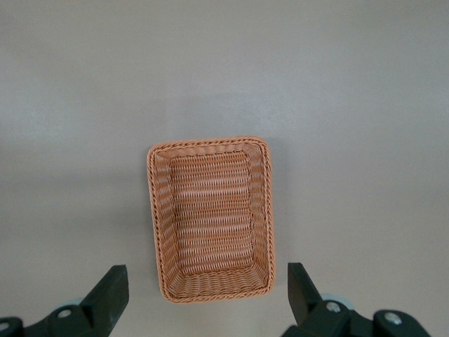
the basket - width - 24.4 cm.
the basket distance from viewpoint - 60.9 cm.
